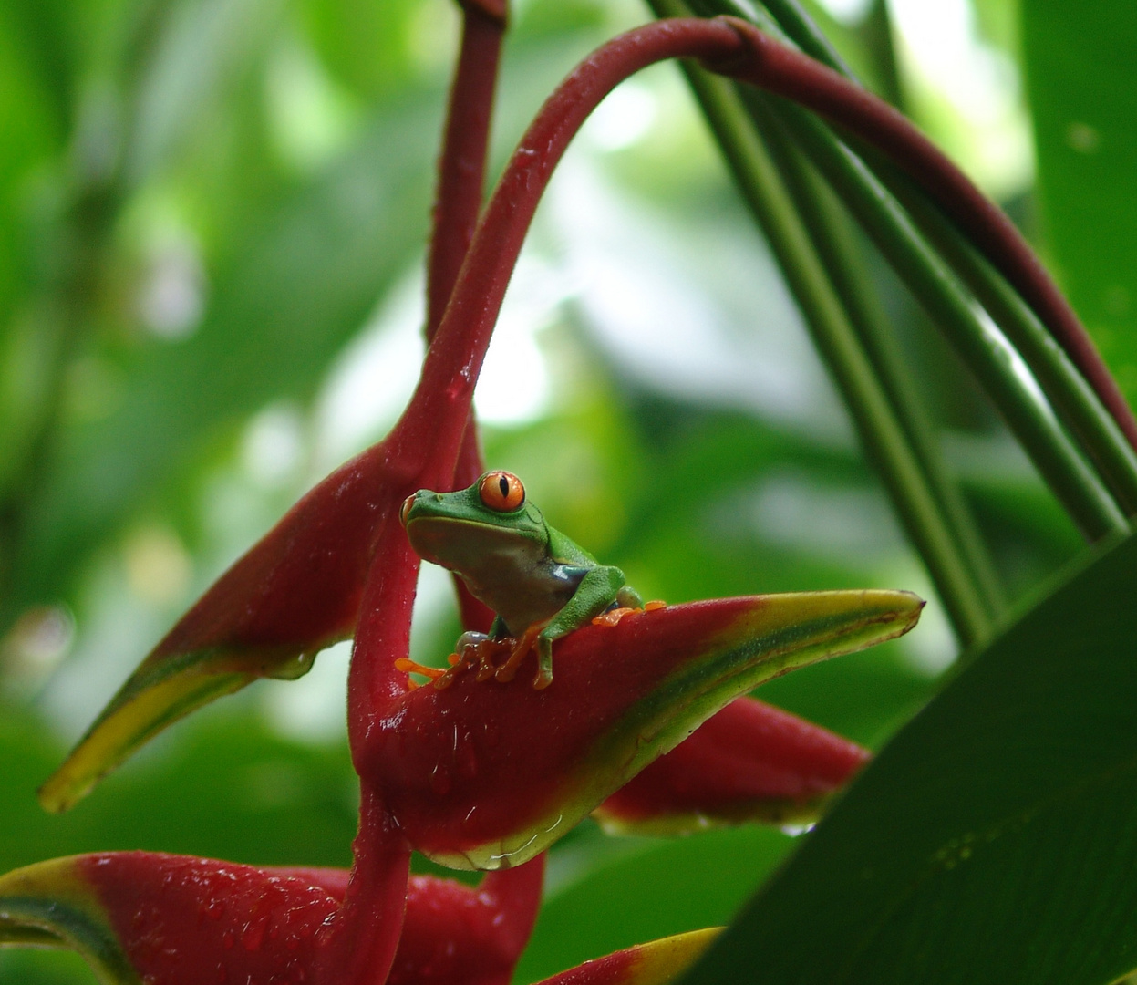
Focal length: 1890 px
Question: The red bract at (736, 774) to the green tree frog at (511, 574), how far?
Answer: around 0.087 metres

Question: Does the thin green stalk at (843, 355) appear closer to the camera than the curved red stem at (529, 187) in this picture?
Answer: no

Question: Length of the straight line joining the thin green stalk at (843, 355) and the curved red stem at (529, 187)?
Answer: around 0.146 metres

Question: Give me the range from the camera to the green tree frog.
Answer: around 0.419 metres

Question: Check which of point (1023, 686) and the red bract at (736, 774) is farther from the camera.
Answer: the red bract at (736, 774)

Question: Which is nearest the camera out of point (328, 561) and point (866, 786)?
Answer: point (866, 786)

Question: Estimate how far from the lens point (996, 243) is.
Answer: around 0.354 metres

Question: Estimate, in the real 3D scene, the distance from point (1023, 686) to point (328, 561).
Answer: around 0.116 metres

